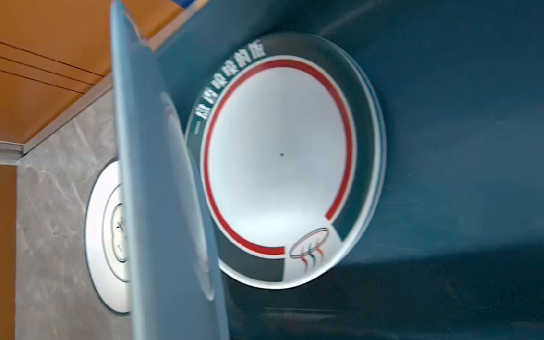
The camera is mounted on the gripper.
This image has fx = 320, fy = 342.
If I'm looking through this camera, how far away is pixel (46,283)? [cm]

52.4 cm

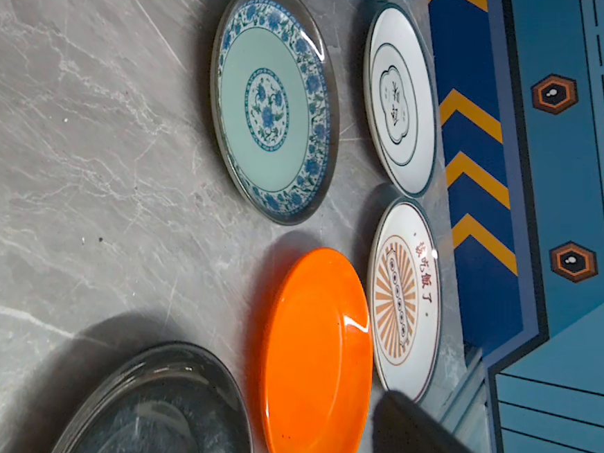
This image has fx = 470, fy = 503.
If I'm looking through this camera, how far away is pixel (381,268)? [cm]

49.0 cm

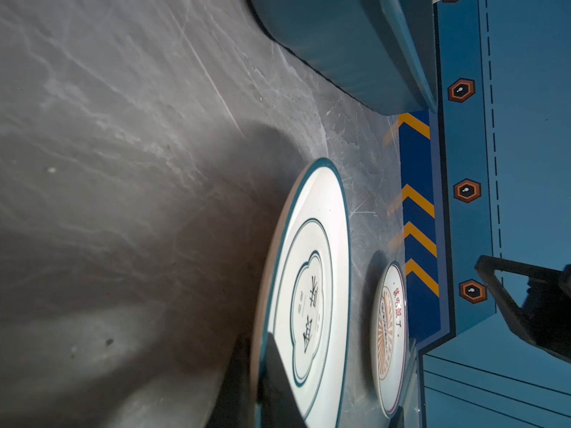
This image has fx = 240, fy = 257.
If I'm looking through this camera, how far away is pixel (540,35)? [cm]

49.3 cm

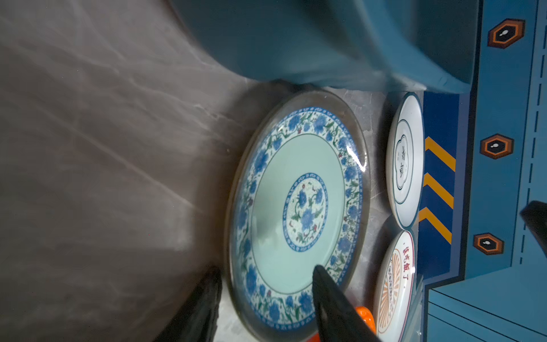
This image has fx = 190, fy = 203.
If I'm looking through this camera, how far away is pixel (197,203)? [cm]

9.0 cm

